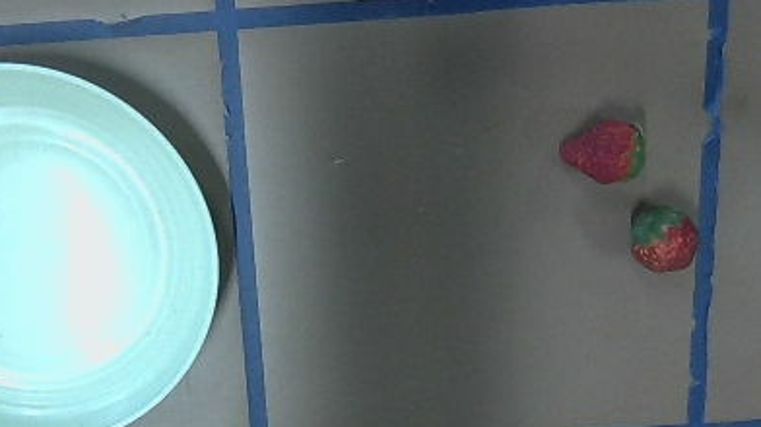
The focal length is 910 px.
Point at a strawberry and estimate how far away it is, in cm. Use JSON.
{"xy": [606, 152], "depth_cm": 43.0}
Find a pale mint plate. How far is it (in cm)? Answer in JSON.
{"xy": [20, 243], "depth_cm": 46.4}
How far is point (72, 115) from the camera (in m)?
0.44
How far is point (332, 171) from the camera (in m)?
0.46
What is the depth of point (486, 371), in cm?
48.8
